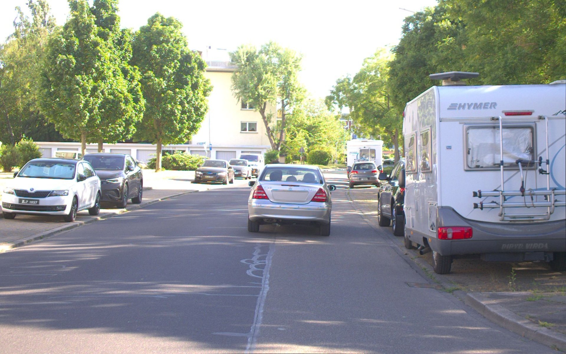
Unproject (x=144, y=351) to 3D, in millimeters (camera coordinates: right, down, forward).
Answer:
(-1068, 1379, 7870)

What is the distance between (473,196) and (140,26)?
61.2 meters

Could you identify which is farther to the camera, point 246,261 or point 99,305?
point 246,261

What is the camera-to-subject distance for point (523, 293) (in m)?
11.8

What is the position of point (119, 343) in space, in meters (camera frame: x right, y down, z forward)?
(-1.30, 1.35, 8.11)

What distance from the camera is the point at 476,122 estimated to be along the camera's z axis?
43.9ft

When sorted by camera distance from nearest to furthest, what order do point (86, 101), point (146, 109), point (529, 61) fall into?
1. point (529, 61)
2. point (86, 101)
3. point (146, 109)

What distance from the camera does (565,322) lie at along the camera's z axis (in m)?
9.62

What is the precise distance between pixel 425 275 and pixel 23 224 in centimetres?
1054

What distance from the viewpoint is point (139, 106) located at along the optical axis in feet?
172

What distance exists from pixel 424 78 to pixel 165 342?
3502cm

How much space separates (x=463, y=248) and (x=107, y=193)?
14.7m

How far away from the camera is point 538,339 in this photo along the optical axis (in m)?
9.26

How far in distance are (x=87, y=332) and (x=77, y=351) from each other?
2.54 feet

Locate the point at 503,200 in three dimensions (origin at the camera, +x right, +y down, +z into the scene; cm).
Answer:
(294, 35, 1336)

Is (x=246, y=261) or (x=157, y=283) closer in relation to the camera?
(x=157, y=283)

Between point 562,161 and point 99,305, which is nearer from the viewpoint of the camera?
point 99,305

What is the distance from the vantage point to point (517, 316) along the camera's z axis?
10.1m

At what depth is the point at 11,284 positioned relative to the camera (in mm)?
12144

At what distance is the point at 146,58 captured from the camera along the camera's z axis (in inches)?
2825

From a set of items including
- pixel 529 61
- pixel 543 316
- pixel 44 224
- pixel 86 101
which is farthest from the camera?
pixel 86 101

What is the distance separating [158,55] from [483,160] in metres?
59.7

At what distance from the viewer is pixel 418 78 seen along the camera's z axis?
42430mm
